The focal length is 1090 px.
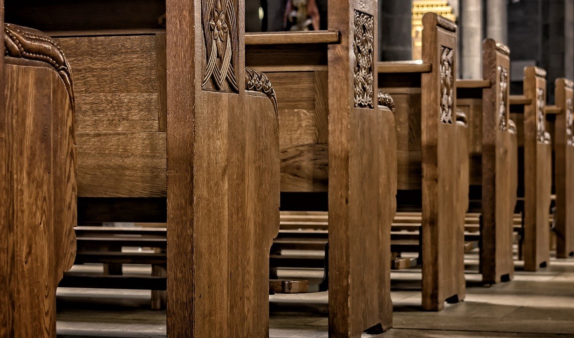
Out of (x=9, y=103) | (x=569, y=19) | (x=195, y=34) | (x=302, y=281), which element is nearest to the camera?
(x=9, y=103)

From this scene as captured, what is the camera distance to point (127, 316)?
4.15 m

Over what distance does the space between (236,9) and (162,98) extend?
28 centimetres

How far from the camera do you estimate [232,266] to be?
2.61 meters

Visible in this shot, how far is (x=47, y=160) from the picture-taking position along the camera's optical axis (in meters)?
2.04

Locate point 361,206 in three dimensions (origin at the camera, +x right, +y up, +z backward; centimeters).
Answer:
(24, -12, -346)

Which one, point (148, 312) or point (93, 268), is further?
point (93, 268)

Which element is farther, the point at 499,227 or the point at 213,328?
the point at 499,227

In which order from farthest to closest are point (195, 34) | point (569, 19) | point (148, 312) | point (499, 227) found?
point (569, 19) > point (499, 227) > point (148, 312) > point (195, 34)

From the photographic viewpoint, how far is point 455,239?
455 centimetres

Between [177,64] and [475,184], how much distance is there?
11.0ft

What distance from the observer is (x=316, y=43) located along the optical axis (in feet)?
10.9

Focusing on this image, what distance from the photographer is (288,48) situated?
3.39m

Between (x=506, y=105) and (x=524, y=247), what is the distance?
3.28ft

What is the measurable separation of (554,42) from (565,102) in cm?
1162

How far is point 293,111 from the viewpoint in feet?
11.4

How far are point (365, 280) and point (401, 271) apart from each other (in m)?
2.68

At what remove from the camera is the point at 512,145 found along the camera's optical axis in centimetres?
547

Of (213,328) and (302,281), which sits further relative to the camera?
(302,281)

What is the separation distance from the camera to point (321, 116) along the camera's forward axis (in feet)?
11.3

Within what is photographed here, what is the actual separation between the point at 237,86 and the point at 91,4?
1.27ft

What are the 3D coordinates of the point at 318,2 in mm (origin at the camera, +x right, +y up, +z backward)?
(284, 1511, -9837)

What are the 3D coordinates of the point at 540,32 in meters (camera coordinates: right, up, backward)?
(4.06, 2.19, -17.26)
